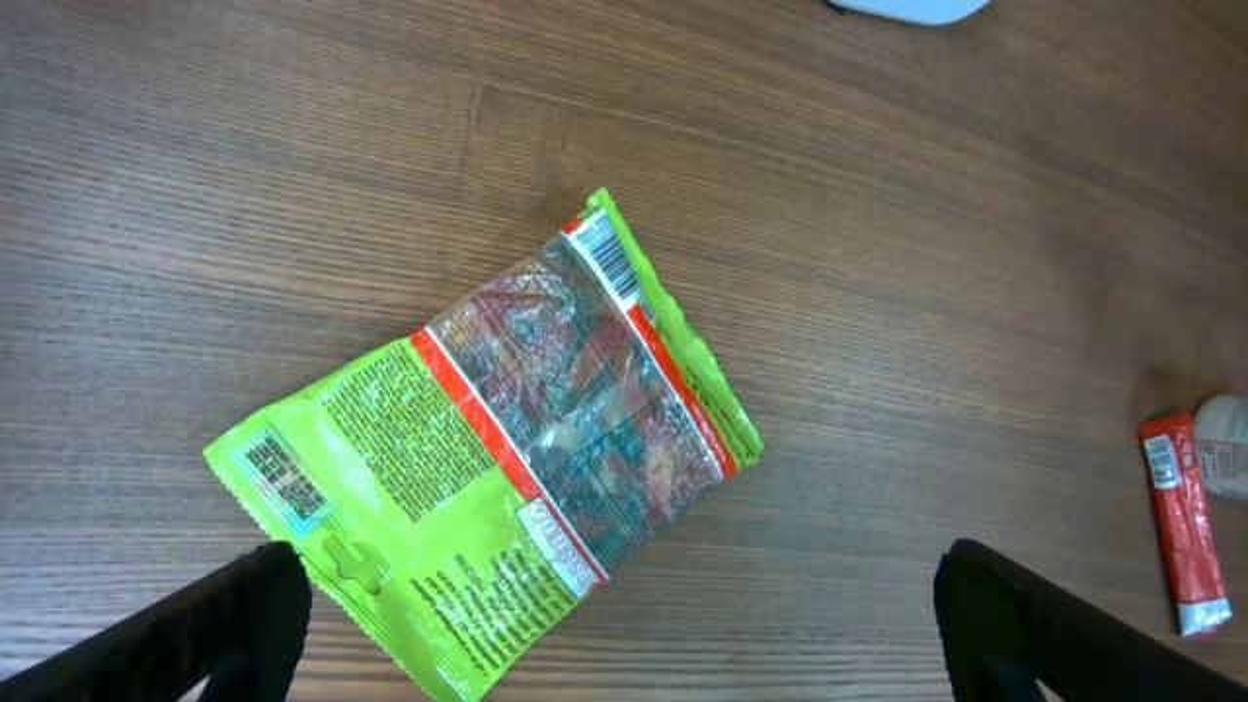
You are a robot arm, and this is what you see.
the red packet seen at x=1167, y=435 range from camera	40.0 centimeters
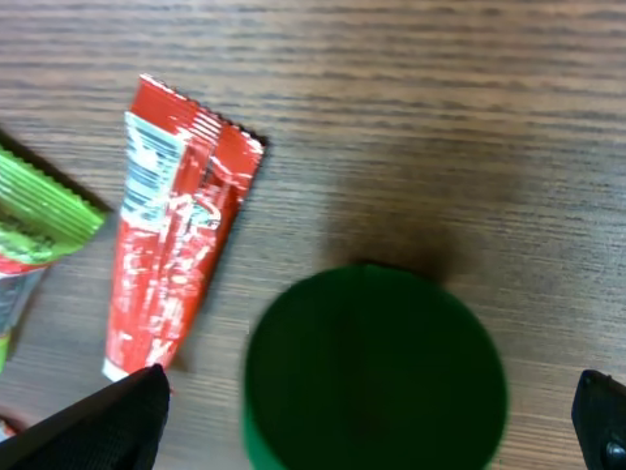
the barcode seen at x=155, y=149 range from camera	11.0 centimeters
